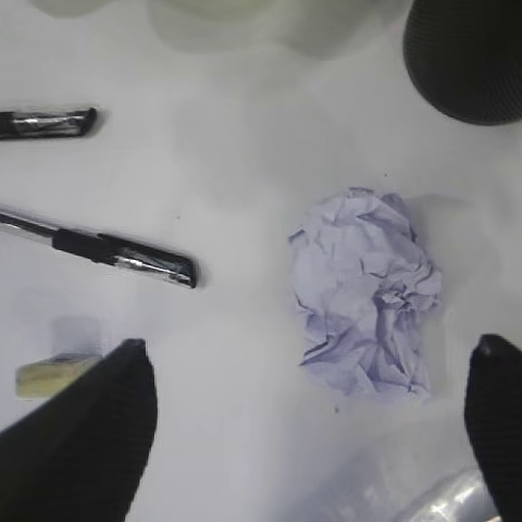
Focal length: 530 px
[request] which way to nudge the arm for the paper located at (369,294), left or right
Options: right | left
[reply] right
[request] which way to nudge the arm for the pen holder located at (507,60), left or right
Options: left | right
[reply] right
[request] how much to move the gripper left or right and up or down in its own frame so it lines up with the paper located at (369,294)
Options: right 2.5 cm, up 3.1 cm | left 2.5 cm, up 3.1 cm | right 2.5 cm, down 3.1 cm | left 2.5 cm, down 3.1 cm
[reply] right 2.5 cm, down 3.1 cm
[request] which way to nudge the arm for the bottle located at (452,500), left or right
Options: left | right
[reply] right
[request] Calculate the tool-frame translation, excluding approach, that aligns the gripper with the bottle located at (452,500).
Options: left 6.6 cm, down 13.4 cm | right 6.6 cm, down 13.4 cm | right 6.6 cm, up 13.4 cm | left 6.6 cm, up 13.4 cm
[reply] right 6.6 cm, down 13.4 cm
